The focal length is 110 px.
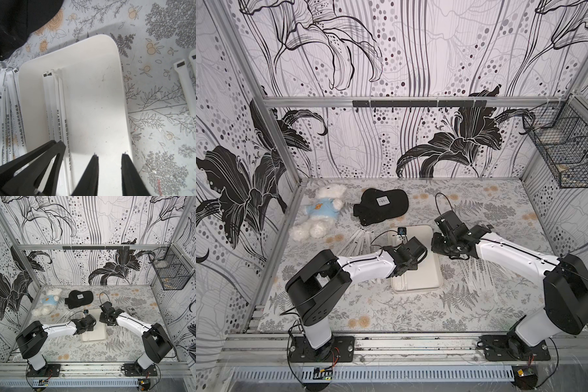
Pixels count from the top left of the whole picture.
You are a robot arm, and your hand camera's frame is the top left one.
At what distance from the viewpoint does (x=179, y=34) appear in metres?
0.14

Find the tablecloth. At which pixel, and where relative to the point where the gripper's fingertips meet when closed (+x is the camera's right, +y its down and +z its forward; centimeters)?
[158,85], offset (7.6, -6.8, 5.5)

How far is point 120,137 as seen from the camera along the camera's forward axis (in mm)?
174

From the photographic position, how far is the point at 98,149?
0.19 metres

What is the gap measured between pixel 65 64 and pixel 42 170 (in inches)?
6.17

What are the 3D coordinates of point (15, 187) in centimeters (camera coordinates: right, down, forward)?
(-8.1, 8.3, 11.9)

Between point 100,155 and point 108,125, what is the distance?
51 mm

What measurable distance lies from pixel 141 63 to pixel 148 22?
55 millimetres

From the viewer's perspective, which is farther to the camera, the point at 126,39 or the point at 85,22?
the point at 85,22

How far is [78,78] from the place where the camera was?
0.662ft

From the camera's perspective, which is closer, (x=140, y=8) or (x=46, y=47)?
(x=140, y=8)

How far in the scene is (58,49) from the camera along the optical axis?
0.22 m

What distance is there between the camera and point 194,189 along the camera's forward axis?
135 millimetres

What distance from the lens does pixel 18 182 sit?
123 mm

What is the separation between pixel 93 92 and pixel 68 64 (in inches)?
2.78

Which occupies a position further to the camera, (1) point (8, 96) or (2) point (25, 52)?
(1) point (8, 96)

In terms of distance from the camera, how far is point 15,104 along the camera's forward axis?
0.28 meters

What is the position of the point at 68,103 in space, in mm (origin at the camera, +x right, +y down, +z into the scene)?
(-54, 11, 213)
